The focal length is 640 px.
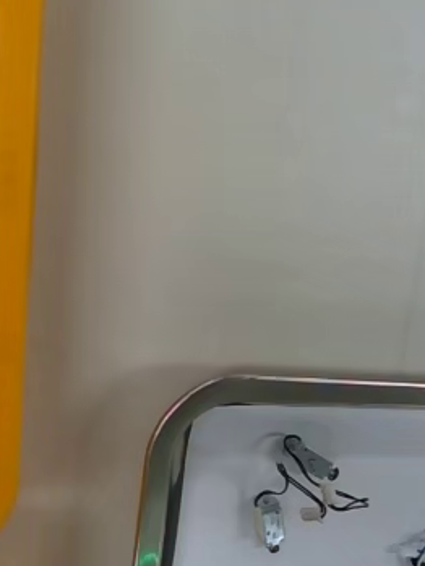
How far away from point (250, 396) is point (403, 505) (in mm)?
129

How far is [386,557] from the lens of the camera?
1.127 ft

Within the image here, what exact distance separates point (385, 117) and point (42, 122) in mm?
151

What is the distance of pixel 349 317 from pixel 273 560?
0.128 meters

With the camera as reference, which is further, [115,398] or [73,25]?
[115,398]

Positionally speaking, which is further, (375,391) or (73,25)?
(375,391)

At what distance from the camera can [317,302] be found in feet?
0.998

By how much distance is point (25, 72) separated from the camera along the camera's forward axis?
18.3cm

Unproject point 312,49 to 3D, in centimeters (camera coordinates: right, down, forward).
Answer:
(4.2, -9.9, 28.1)

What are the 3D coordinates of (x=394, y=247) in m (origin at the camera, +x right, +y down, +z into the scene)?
(0.084, -0.016, 0.312)

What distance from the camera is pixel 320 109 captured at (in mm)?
287

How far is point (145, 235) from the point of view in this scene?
27.3 cm

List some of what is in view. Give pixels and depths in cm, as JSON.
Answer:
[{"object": "tray", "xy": [141, 565], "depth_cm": 26.8}]

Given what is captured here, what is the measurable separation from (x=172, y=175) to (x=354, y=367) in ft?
0.424

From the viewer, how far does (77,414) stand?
10.94 inches

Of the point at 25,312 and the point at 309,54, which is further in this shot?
the point at 309,54

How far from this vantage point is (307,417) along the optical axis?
31.1 cm

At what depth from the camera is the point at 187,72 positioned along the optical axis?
266mm
